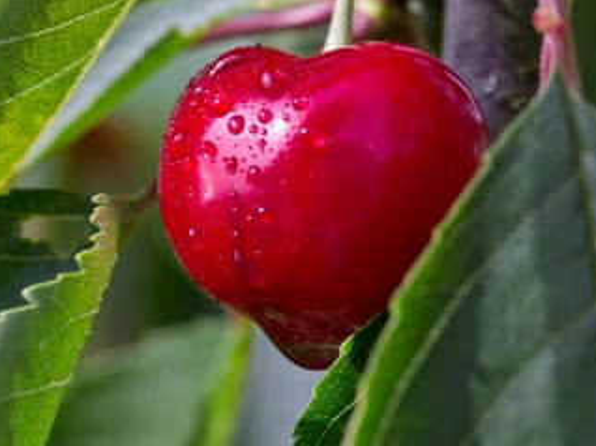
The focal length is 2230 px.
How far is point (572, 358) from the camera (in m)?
0.14
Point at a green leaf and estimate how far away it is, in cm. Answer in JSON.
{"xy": [135, 59], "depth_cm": 19.4}
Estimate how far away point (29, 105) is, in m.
0.17
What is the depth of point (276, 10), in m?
0.21
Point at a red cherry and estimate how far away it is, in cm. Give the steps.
Pixel: (313, 182)
Edges: (197, 280), (448, 70)
Size in pixels = sqrt((448 - 197)**2 + (280 - 70)**2) = 327 px
Real size ~ 2.3 cm
Distance = focal length * real size / size in pixels = 2230 * 2.3 / 327 = 15.7 cm
